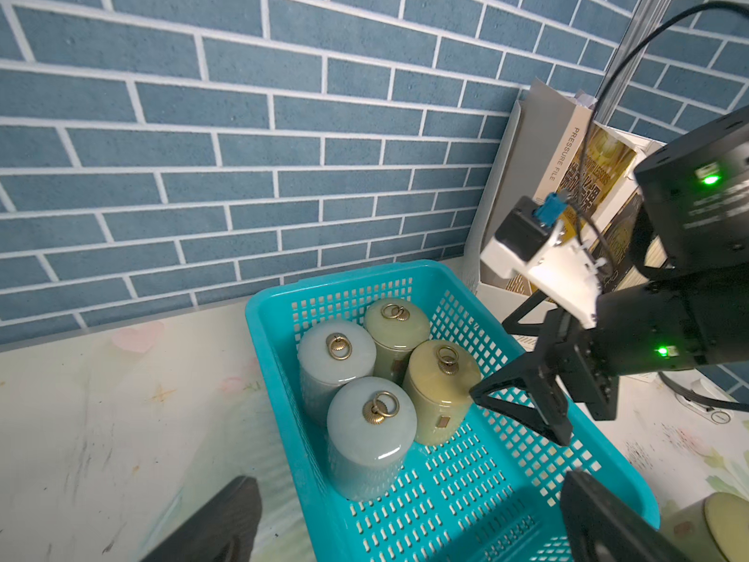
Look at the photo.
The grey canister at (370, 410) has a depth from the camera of 10.9 inches.
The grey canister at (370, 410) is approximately 2.8 inches in width.
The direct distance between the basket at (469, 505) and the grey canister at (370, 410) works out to 6.1 inches.
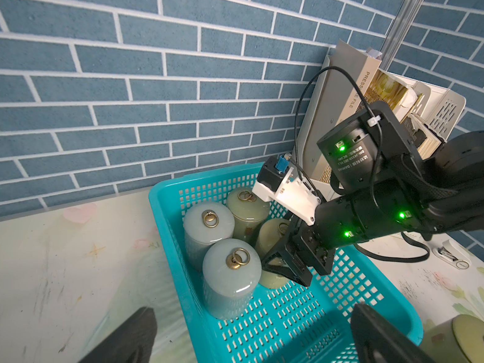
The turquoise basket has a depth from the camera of 12.8 inches.
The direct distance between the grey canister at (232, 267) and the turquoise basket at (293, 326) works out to 5.9 inches.
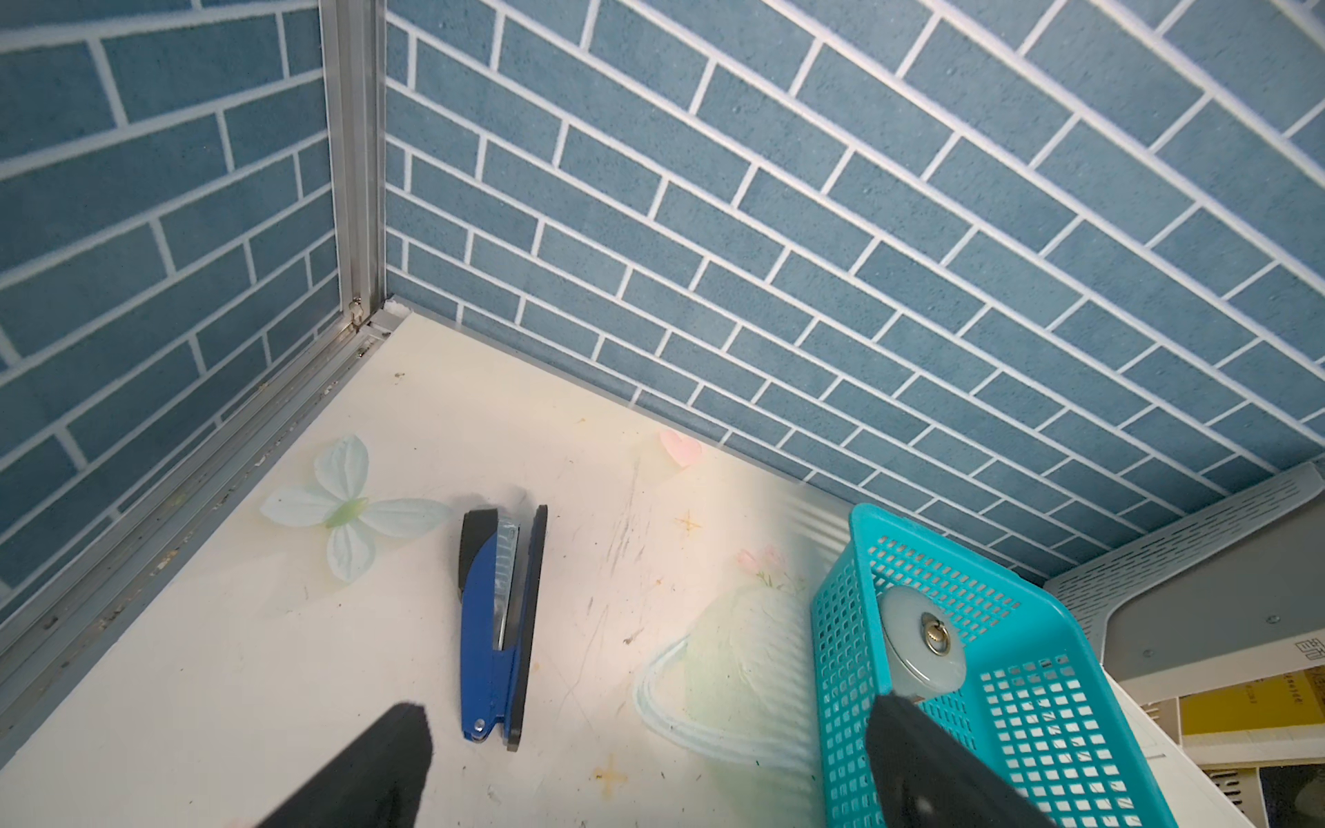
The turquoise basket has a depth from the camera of 16.2 inches.
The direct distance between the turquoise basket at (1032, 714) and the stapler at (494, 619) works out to 18.6 inches.
